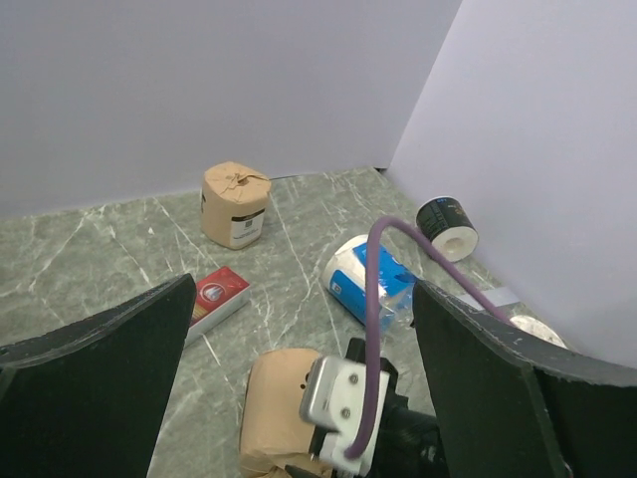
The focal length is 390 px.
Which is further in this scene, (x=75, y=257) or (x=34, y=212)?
(x=34, y=212)

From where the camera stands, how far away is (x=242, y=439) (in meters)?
0.395

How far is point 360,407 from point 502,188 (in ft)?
2.391

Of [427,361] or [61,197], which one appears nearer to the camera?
[427,361]

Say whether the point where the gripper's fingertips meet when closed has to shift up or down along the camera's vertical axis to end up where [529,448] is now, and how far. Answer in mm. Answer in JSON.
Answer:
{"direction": "down", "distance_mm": 20}

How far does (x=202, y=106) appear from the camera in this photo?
66.9cm

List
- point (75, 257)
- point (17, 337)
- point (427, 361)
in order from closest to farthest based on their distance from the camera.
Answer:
point (427, 361) < point (17, 337) < point (75, 257)

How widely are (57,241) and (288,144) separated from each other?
0.465 metres

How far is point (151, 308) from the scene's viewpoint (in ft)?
0.372

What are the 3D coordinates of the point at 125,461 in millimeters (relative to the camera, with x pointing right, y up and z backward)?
(-49, -56, -99)

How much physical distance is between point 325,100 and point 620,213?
1.900ft

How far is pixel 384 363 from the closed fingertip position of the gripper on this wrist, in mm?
211

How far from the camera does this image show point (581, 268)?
0.732 m

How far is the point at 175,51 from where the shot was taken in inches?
22.92

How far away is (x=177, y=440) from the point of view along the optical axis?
440 millimetres

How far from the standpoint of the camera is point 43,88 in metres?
0.523

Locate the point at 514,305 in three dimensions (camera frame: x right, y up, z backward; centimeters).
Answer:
(36.4, -11.8, -71.6)

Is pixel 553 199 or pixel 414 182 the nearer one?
pixel 553 199

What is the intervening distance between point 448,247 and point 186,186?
1.763 ft

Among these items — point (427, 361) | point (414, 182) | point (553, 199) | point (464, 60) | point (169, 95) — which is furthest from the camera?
point (414, 182)

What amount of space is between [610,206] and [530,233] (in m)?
0.151

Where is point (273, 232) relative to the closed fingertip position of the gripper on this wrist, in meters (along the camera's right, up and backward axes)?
(-0.078, 0.035, -0.596)

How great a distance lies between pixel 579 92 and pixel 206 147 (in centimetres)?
67.5

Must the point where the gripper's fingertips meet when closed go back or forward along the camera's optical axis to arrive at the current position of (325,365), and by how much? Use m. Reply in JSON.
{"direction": "forward", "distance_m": 0.084}

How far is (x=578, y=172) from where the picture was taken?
0.702 m

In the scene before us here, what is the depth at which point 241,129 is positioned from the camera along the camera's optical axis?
747mm

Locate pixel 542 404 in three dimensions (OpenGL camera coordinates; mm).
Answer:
(38, -27, -64)
